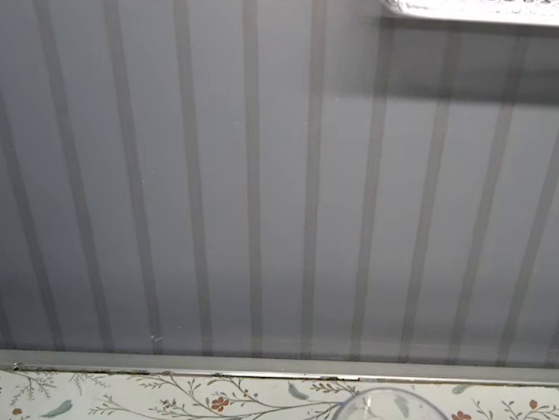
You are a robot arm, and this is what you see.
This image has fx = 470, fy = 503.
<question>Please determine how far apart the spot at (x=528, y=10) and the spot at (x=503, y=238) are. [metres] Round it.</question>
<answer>approx. 0.26 metres</answer>
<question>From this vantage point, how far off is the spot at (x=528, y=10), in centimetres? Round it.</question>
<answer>approx. 25 centimetres</answer>
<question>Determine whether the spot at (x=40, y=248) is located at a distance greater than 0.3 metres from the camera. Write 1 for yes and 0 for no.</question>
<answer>1</answer>
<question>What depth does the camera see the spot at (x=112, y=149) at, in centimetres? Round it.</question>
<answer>approx. 45 centimetres</answer>
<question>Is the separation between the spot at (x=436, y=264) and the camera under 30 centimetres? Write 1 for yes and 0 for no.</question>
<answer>0</answer>
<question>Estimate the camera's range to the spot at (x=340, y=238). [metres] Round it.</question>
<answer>approx. 0.48 metres</answer>
